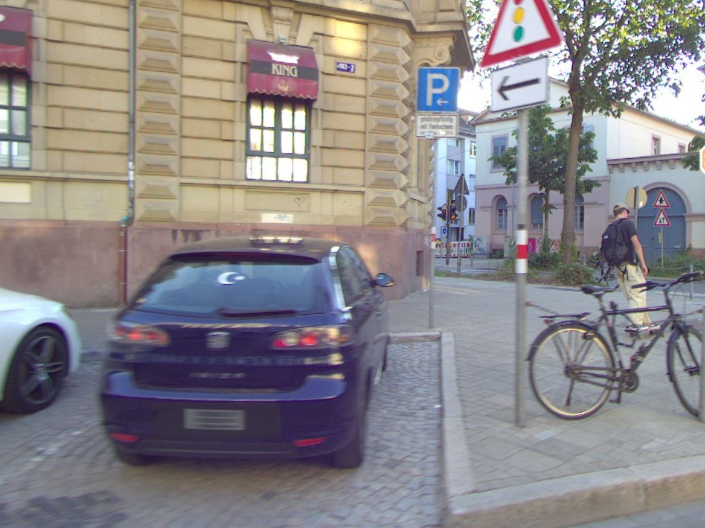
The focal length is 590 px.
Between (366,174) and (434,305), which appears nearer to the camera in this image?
(434,305)

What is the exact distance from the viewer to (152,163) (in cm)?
987

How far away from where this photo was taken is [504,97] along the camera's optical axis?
4.13m

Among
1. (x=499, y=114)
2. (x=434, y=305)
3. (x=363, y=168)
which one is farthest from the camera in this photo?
(x=363, y=168)

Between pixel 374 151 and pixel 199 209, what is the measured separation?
10.6 feet

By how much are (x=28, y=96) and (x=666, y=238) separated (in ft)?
95.9

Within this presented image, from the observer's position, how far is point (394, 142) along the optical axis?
11063mm

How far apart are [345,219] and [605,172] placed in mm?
25293

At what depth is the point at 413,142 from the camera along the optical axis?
12.9m

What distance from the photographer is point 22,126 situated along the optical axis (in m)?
9.51

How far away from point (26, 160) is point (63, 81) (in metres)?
1.30

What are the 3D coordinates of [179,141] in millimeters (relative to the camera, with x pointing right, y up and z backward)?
(-2818, 1948, -10068)

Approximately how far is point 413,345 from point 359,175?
4.52 m

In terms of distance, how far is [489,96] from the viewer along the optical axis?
14.1 ft

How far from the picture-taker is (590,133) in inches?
1256

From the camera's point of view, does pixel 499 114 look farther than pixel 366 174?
No

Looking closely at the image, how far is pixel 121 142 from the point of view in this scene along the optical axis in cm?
983

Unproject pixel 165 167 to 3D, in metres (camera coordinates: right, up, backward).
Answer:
(-2.99, 1.51, -9.94)

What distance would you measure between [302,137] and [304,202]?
112cm

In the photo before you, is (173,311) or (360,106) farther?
(360,106)

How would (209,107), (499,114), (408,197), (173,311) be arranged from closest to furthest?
(173,311) < (499,114) < (209,107) < (408,197)

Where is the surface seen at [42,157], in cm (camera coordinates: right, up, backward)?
(-468, 156, -952)

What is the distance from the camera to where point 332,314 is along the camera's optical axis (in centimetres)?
355
